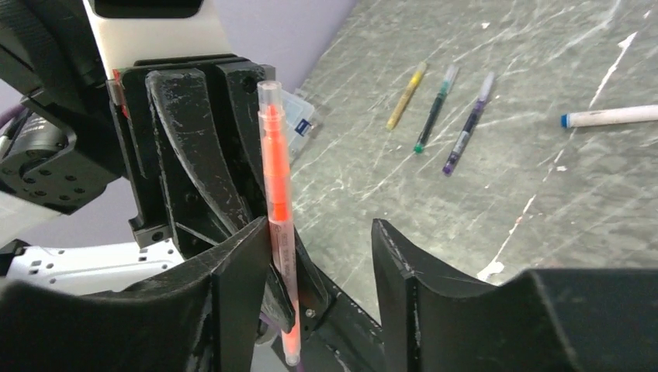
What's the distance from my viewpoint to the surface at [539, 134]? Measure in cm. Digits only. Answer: 38.2
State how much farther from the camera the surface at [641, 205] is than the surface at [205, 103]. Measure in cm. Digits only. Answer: 15.7
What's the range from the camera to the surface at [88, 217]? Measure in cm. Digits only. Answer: 57.8
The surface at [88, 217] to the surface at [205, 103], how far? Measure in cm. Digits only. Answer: 57.8
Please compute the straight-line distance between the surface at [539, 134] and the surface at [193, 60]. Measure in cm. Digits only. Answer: 37.4
